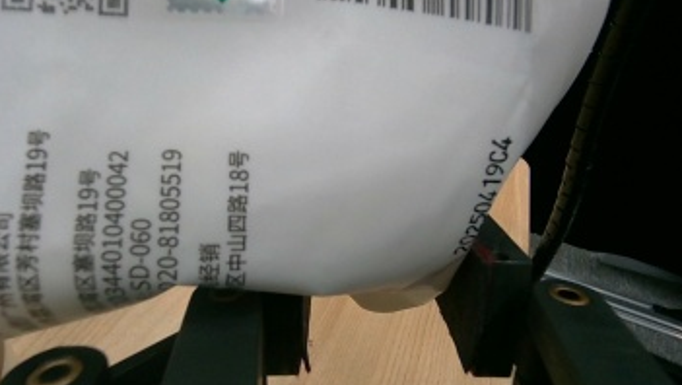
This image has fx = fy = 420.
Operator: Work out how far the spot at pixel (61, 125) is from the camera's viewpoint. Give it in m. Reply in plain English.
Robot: That's 0.054 metres.
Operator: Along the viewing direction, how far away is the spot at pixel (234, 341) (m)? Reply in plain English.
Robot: Close to 0.059 metres.
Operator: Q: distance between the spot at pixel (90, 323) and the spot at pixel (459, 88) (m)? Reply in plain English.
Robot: Roughly 0.197 metres in a straight line.
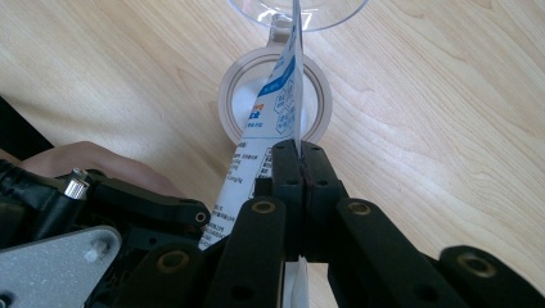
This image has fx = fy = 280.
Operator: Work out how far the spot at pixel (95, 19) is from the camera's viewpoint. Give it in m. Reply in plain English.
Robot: That's 0.273 metres.
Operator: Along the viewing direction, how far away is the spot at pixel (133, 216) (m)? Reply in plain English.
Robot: Close to 0.126 metres.
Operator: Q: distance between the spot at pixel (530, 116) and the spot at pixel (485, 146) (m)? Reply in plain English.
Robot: Roughly 0.061 metres in a straight line.
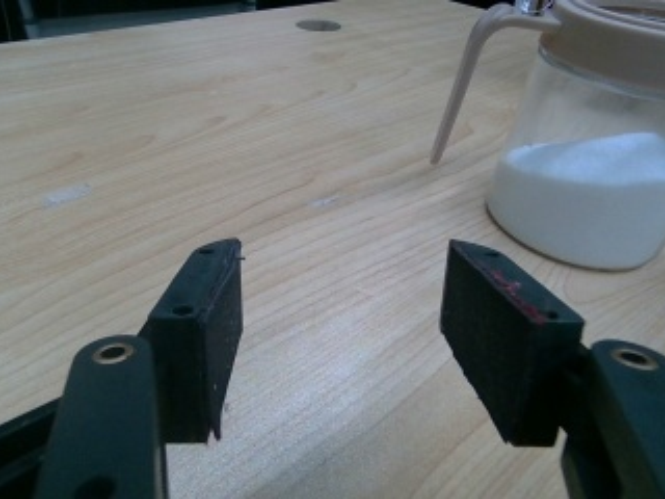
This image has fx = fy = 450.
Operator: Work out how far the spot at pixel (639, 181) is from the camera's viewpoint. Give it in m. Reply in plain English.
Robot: That's 0.176 metres.
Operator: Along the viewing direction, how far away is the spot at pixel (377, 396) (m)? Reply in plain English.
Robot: Close to 0.144 metres.
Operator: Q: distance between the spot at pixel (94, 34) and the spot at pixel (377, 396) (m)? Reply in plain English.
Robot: Roughly 0.434 metres in a straight line.
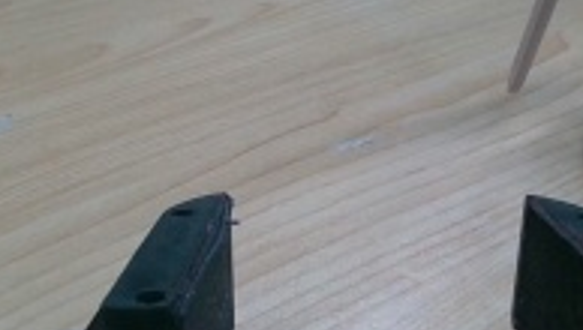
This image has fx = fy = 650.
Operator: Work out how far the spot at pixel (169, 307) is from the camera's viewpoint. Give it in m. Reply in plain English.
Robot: That's 0.069 metres.
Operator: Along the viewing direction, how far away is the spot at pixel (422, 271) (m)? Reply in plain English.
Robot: Close to 0.176 metres.
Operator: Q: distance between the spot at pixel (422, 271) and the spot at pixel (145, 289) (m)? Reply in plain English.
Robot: Roughly 0.116 metres in a straight line.
